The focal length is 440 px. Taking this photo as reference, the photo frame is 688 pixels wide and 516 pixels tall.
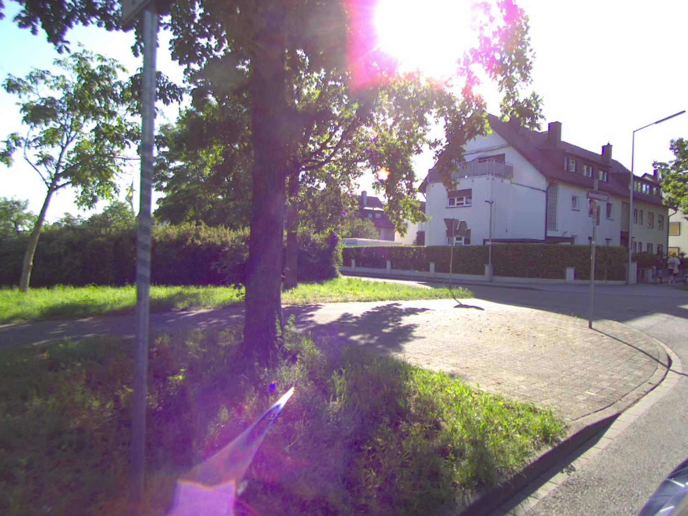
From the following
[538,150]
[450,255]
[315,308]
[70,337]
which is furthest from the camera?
[538,150]

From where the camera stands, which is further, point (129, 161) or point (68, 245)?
point (68, 245)

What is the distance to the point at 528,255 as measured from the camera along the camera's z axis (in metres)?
25.5

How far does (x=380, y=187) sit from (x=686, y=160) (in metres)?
30.8

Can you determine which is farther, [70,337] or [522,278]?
[522,278]

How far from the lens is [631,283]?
81.1 ft

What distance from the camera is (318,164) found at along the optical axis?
13464 millimetres

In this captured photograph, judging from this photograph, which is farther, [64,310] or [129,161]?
[129,161]

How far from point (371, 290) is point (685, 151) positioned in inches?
1279

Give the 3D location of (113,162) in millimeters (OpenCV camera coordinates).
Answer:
(-6404, -2561, 12027)

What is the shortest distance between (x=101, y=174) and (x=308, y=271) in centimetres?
1235

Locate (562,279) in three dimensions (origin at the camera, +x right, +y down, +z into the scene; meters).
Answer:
(11.88, 1.16, 24.95)

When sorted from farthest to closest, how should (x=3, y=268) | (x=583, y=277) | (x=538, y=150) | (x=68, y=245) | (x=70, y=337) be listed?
(x=538, y=150) > (x=583, y=277) > (x=68, y=245) > (x=3, y=268) > (x=70, y=337)

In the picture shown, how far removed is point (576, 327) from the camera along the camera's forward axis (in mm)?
9239

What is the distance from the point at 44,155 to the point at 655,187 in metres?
49.6

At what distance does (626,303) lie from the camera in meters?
14.5

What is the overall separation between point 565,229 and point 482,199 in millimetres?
6222

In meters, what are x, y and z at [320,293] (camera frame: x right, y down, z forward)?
(-0.70, 1.00, 12.97)

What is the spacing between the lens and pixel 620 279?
83.8 ft

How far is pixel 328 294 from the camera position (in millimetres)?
12836

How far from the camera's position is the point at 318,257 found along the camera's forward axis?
72.2ft

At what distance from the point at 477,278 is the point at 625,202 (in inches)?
761

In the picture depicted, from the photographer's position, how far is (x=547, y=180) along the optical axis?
1187 inches
